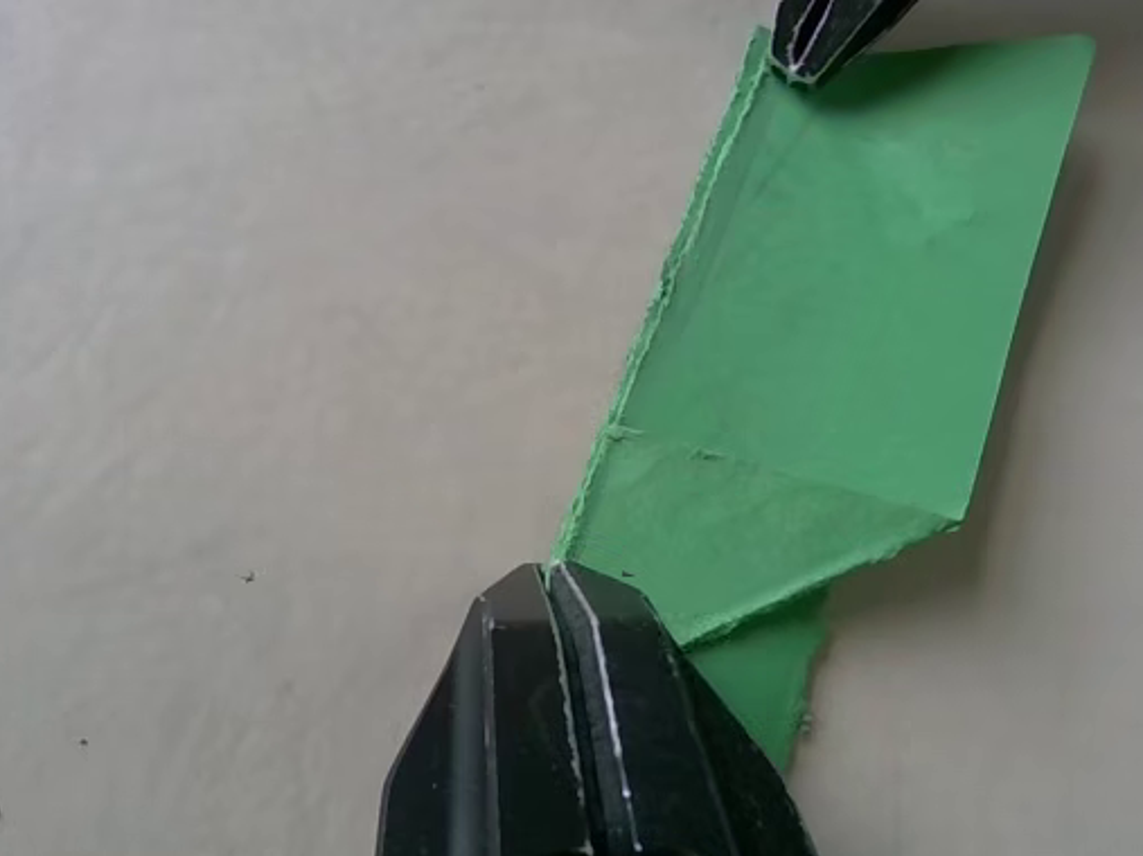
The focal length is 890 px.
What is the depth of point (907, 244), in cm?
12.3
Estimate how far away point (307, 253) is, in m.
0.120
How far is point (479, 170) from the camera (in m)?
0.126
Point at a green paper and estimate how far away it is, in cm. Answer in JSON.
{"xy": [796, 429], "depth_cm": 11.2}
